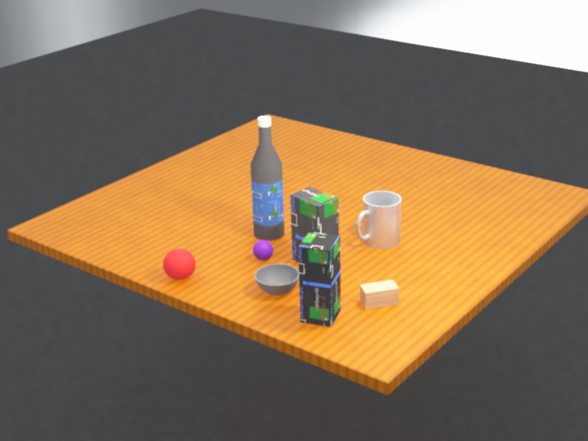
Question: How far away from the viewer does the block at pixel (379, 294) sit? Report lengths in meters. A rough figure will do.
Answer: 2.0 m.

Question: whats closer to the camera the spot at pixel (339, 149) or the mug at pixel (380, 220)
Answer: The mug at pixel (380, 220).

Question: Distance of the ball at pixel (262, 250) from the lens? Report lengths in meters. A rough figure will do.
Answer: 2.2 m.

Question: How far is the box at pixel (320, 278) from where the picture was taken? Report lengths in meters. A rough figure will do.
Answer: 1.9 m.

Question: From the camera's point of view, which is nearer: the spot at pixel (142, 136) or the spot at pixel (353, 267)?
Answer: The spot at pixel (353, 267).

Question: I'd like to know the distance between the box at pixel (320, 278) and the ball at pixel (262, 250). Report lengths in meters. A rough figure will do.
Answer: 0.3 m.

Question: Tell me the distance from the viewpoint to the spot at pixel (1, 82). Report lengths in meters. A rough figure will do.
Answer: 6.4 m.

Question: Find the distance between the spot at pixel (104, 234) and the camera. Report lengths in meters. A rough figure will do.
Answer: 2.4 m.

